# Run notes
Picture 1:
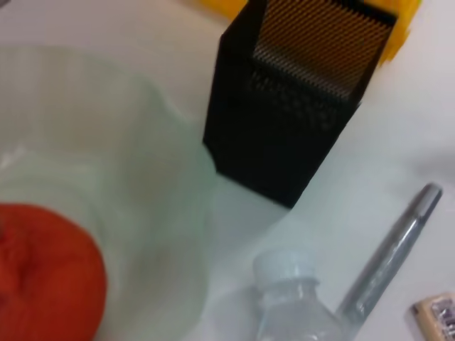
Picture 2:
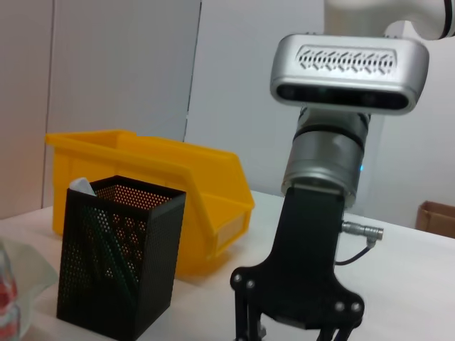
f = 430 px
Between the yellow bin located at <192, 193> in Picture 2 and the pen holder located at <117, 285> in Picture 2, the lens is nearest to the pen holder.
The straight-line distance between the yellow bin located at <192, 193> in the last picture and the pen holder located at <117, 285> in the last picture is 12.8 centimeters.
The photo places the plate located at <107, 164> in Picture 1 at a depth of 27.8 centimeters.
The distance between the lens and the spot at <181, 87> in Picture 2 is 89.8 centimeters.
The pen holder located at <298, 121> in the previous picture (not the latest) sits 21.8 centimeters from the camera.
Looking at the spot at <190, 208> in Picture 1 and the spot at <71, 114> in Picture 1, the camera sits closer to the spot at <190, 208> in Picture 1.
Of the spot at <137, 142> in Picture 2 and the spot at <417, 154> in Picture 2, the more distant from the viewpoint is the spot at <417, 154> in Picture 2.
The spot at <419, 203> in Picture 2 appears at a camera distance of 250.7 centimeters.
